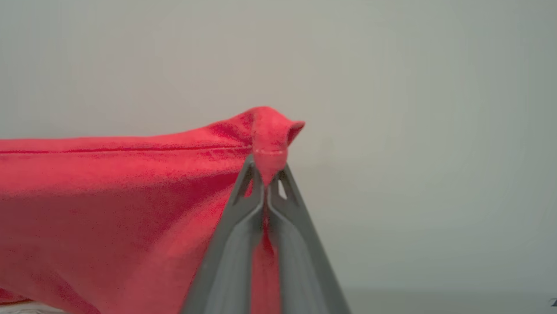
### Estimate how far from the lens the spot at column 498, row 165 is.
I'd say 29.7 cm.

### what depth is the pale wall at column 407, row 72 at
Maybe 24.6 cm.

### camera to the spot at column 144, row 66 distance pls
Depth: 25.1 cm.

